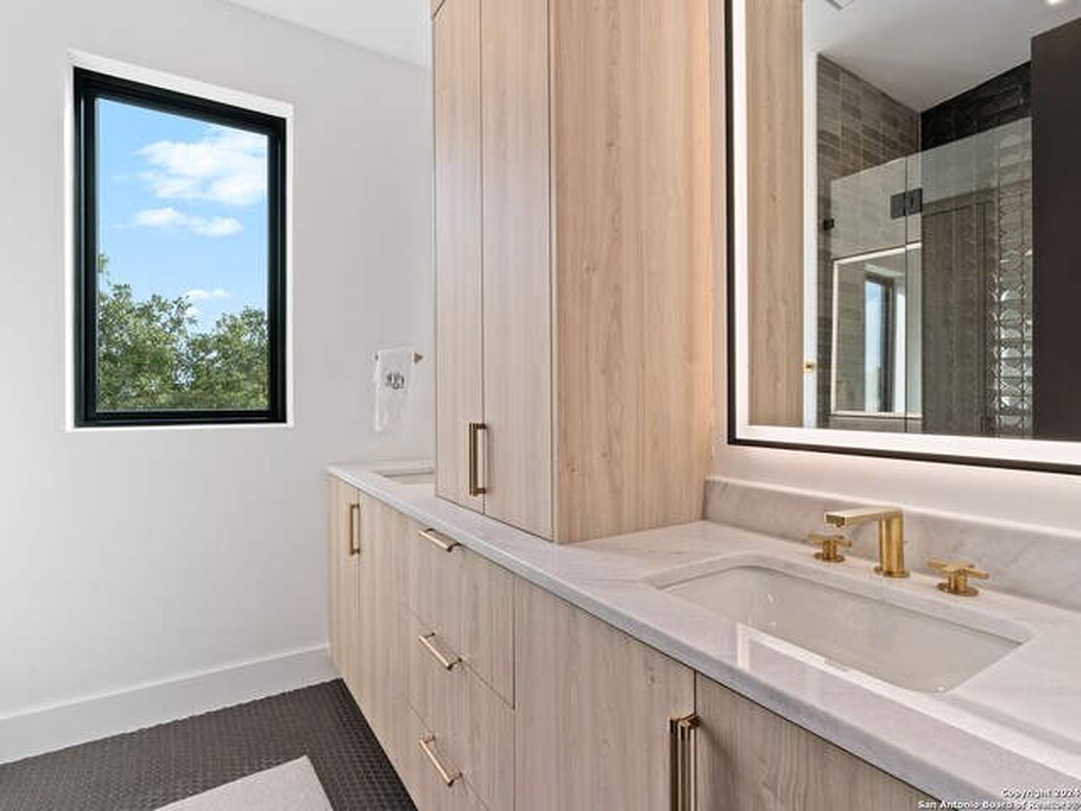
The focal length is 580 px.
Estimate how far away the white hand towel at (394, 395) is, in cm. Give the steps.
Edge pixels: (396, 348), (388, 432)
Physical span ≈ 33.3 cm
Apparent span = √((396 - 388)² + (432 - 348)²) = 84 px
Depth = focal length × physical span / apparent span = 580 × 33.3 / 84 = 229.9 cm
